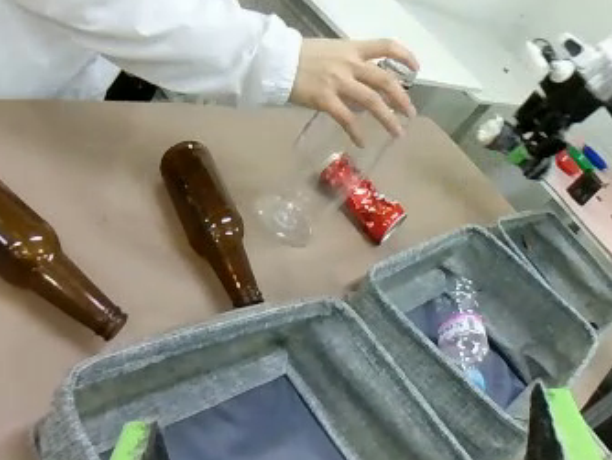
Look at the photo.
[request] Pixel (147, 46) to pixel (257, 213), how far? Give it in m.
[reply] 0.238
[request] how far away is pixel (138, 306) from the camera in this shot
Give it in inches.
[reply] 21.2
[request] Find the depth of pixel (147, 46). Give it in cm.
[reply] 56.7
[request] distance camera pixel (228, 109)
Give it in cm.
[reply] 86.1
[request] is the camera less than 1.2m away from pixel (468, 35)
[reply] No.
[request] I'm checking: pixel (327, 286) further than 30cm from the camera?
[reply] Yes.
